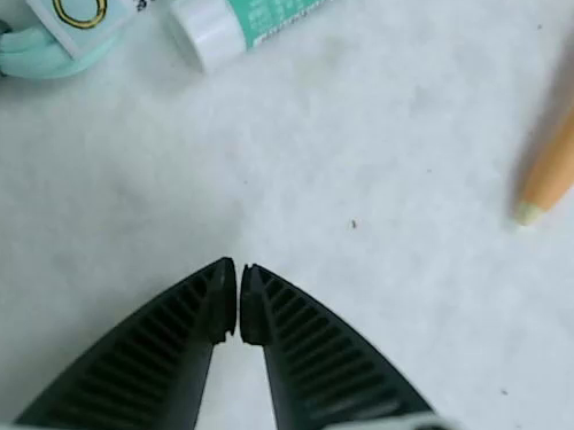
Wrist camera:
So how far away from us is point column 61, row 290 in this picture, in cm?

16.4 centimeters

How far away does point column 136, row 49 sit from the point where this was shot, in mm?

171 millimeters

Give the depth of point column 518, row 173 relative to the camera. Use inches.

7.6 inches

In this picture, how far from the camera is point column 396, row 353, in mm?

182 millimeters

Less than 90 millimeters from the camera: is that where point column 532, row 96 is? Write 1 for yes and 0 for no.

0

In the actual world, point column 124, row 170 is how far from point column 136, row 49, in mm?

41 millimeters

